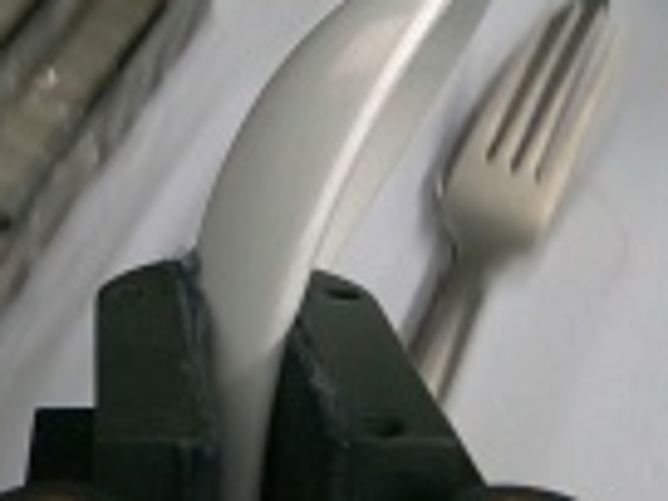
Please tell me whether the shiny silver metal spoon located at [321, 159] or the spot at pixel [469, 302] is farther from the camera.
spot at pixel [469, 302]
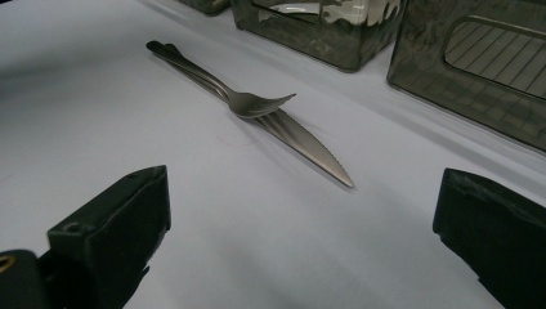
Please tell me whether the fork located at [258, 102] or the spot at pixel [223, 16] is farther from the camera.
spot at pixel [223, 16]
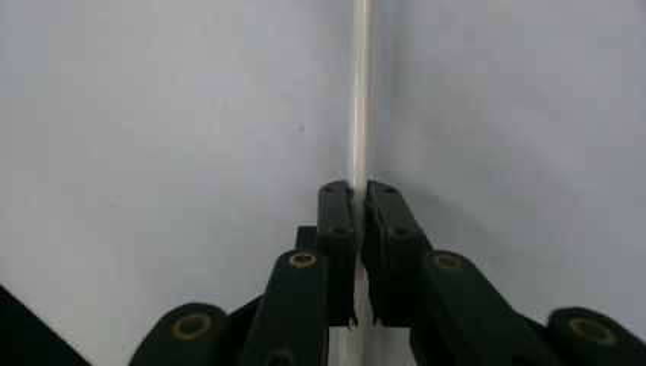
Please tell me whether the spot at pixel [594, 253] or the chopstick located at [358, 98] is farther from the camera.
spot at pixel [594, 253]
